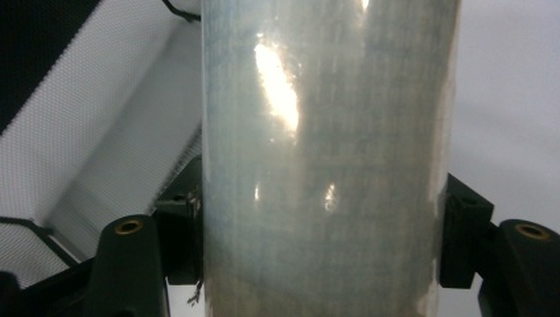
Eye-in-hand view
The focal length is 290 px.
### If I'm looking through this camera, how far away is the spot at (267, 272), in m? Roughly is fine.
I'd say 0.06 m.

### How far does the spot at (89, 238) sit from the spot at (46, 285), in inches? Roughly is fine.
It's about 11 in.

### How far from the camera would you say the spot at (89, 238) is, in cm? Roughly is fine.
The camera is 30 cm from the spot at (89, 238).

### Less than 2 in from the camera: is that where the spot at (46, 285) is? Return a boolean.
False

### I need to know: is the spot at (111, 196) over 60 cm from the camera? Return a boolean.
False

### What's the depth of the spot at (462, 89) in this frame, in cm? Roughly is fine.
25 cm.

